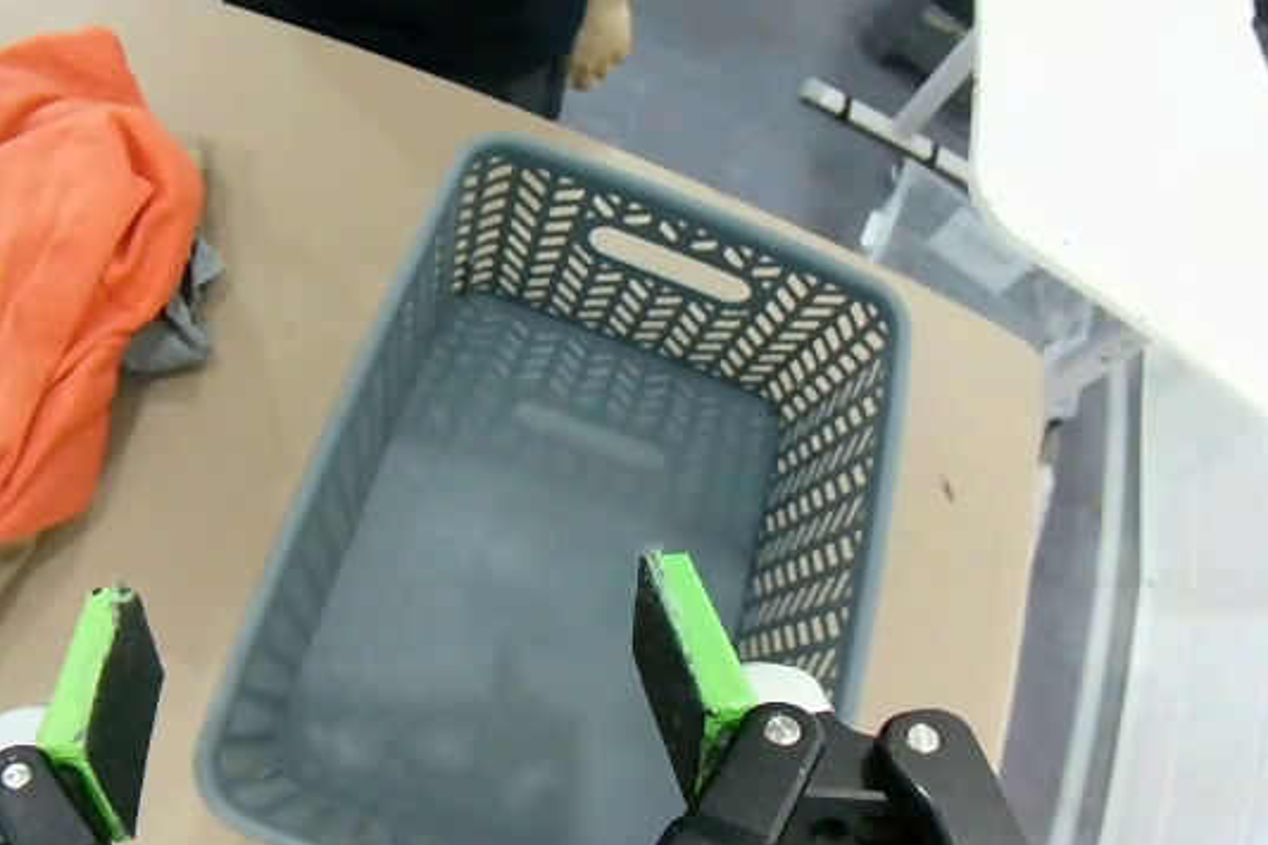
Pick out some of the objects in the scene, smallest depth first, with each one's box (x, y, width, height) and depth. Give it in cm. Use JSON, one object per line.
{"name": "gray garment", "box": [124, 236, 102, 140], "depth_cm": 40.9}
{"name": "clear plastic bin", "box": [861, 159, 233, 205], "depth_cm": 164.9}

